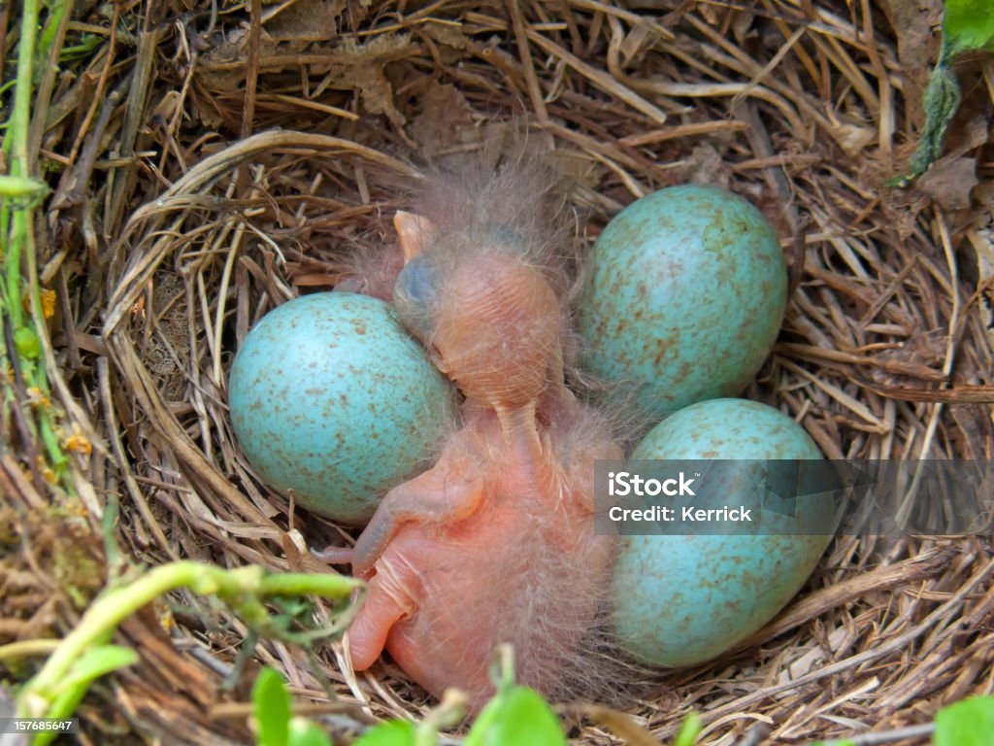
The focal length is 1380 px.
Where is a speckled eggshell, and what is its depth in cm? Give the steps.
Location: (713, 568)
Endpoints: (668, 665), (770, 407)
Apparent size = sqrt((770 - 668)^2 + (665 - 407)^2) = 277 px
True size ≈ 2.9 cm
Distance from the camera = focal length * true size / apparent size = 1380 * 2.9 / 277 = 14.4 cm
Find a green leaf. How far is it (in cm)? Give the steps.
Location: (936, 117)
Endpoints: (918, 175), (948, 67)
Apparent size = sqrt((948 - 918)^2 + (175 - 67)^2) = 112 px
True size ≈ 1.2 cm
Distance from the camera = focal length * true size / apparent size = 1380 * 1.2 / 112 = 14.8 cm
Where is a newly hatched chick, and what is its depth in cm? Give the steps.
Location: (493, 465)
Endpoints: (478, 704), (497, 175)
Apparent size = sqrt((497 - 478)^2 + (704 - 175)^2) = 529 px
True size ≈ 5.9 cm
Distance from the camera = focal length * true size / apparent size = 1380 * 5.9 / 529 = 15.4 cm
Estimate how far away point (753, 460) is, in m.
0.15
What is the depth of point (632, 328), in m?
0.16
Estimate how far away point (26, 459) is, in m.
0.12
